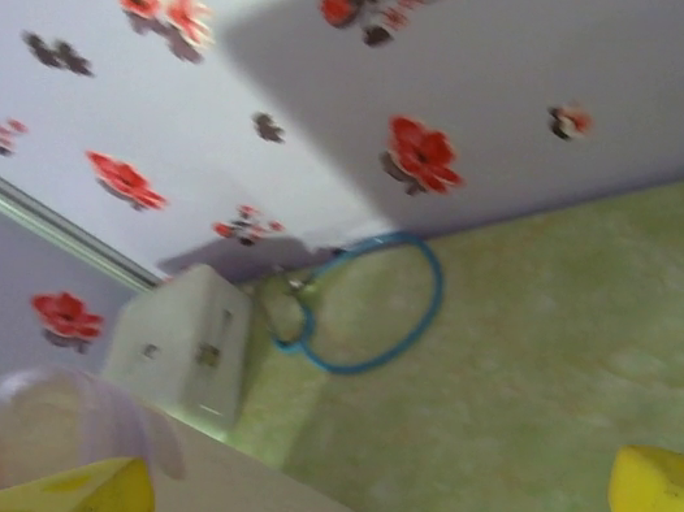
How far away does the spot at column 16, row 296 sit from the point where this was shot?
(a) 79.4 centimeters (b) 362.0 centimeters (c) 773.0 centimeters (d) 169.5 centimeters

(a)

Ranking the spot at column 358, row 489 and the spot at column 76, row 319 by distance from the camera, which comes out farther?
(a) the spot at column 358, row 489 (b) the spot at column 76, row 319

(b)

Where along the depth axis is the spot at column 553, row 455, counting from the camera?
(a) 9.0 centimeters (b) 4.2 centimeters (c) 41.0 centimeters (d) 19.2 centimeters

(c)

